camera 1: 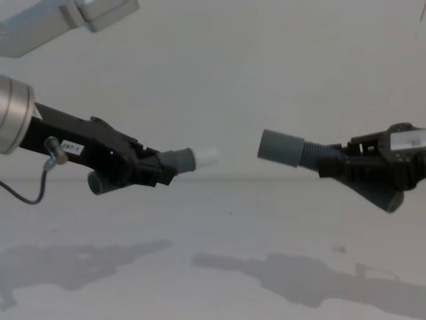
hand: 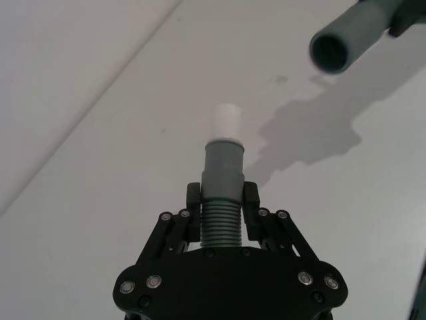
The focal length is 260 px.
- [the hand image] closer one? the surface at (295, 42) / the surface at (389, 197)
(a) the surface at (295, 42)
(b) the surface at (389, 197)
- b
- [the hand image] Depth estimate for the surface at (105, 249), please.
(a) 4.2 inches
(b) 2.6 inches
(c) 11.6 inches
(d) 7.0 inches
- c
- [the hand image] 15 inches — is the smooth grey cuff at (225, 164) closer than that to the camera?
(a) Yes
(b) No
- a
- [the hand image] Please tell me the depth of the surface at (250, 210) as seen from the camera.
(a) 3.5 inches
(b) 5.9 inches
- b
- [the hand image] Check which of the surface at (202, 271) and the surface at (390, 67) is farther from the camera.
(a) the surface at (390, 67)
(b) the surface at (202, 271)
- a
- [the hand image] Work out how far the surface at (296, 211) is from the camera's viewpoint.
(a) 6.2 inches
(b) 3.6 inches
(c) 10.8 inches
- c
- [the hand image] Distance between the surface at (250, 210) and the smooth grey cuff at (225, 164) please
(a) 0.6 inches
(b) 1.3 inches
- b
